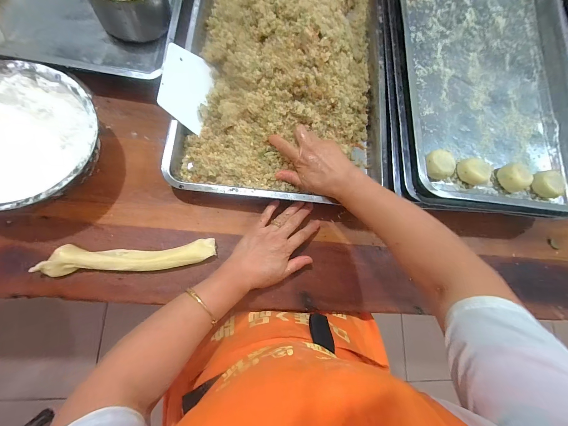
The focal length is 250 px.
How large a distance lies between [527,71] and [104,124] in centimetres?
90.1

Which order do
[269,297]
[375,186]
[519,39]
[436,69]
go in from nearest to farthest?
[375,186] < [269,297] < [436,69] < [519,39]

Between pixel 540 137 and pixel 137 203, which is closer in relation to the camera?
pixel 137 203

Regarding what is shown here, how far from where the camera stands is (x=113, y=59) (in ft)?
1.583

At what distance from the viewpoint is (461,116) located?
50.9 centimetres

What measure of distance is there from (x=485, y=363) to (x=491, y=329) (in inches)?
1.30

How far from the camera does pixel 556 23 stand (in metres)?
0.567

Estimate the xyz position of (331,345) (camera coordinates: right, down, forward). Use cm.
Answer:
(7.0, 19.6, 37.0)

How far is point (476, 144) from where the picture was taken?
1.661ft

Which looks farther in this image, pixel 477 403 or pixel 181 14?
pixel 181 14

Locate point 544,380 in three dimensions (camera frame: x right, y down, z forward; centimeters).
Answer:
(19.5, 12.6, 18.8)

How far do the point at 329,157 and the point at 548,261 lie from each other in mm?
533

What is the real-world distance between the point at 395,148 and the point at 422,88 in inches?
5.62

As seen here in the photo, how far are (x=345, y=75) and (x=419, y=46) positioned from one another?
0.221m

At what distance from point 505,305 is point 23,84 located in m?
0.714

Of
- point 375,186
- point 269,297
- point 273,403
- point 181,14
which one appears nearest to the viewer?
point 273,403

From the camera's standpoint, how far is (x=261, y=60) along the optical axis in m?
0.449

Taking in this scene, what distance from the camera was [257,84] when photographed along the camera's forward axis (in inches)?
17.61

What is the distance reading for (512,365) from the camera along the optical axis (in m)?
0.203

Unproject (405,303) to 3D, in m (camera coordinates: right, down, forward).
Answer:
(0.221, 0.165, 0.456)

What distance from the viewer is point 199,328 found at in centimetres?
32.4

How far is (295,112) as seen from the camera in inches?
18.08

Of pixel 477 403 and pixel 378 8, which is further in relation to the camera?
pixel 378 8
